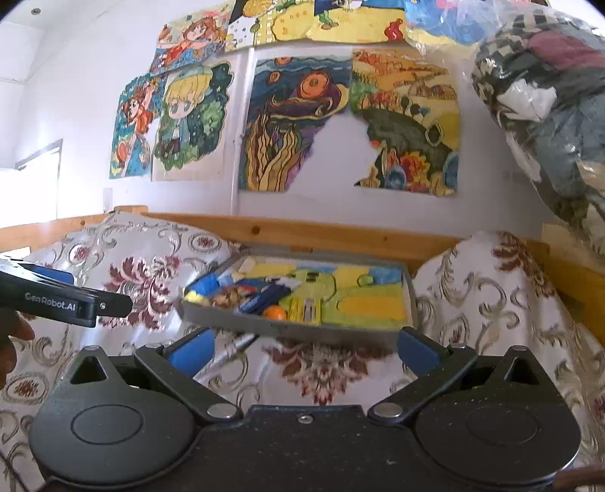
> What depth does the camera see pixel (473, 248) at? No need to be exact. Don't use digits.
Forty-two centimetres.
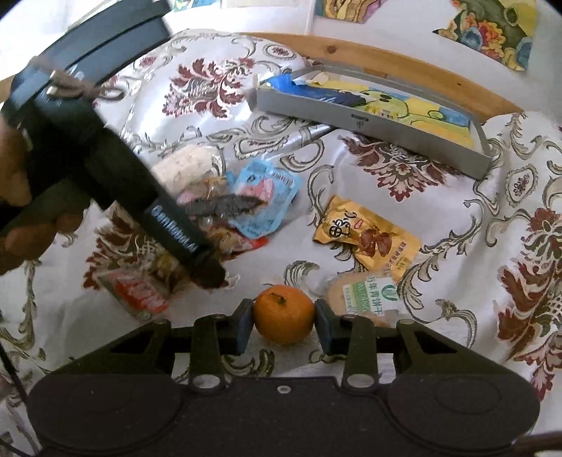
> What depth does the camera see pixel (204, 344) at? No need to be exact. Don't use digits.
Seven centimetres.
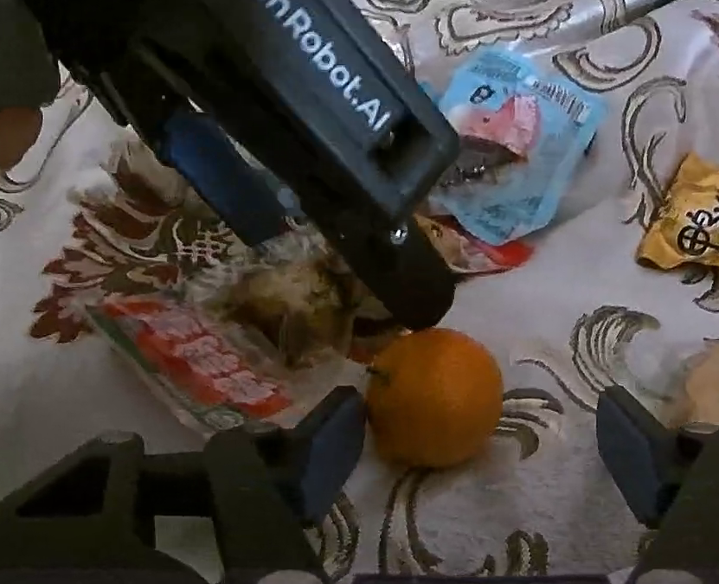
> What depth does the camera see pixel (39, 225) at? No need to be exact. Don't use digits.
Twenty-two centimetres.
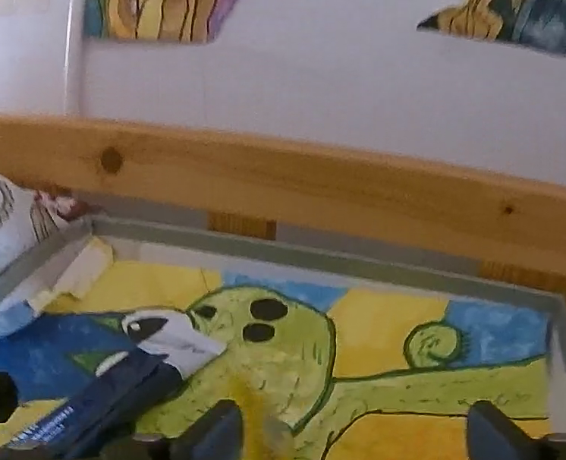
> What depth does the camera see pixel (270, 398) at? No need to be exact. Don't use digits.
Thirty centimetres.
